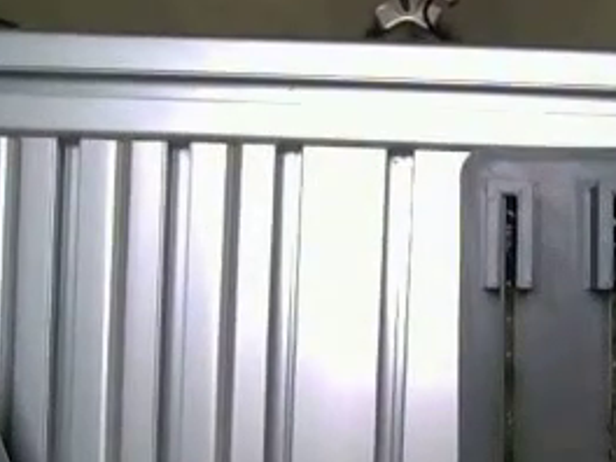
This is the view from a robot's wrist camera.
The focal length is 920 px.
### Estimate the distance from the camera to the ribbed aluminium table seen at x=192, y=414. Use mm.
327 mm

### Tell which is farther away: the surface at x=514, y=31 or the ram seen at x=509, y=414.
the surface at x=514, y=31

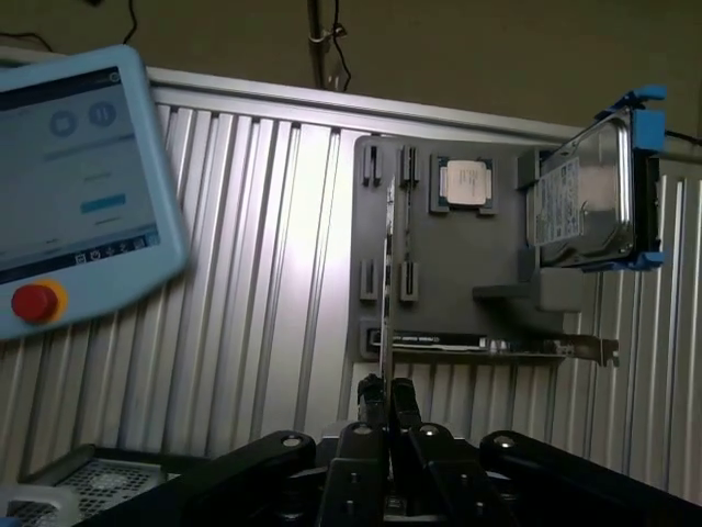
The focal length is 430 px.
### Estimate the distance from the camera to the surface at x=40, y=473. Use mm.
313 mm

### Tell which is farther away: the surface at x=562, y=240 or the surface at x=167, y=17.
the surface at x=167, y=17

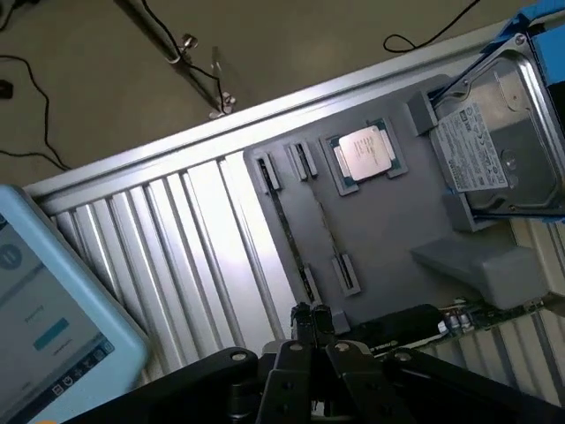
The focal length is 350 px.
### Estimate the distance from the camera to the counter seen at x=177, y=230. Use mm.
334 mm

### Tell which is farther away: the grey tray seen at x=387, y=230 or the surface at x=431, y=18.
the surface at x=431, y=18

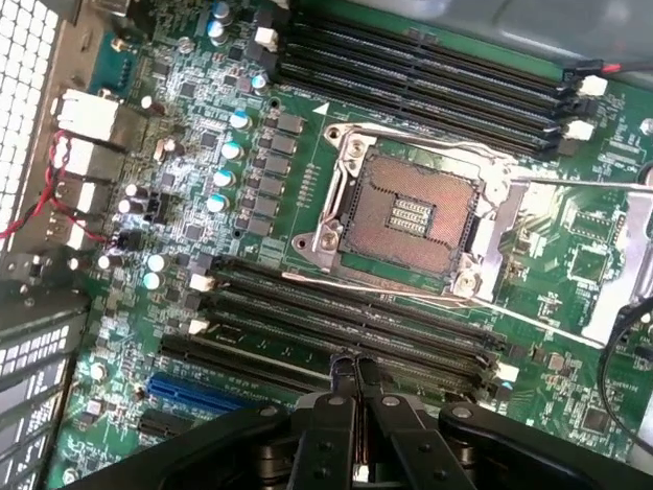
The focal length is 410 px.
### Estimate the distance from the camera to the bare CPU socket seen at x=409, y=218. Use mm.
204 mm

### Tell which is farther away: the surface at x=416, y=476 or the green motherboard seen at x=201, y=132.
the green motherboard seen at x=201, y=132

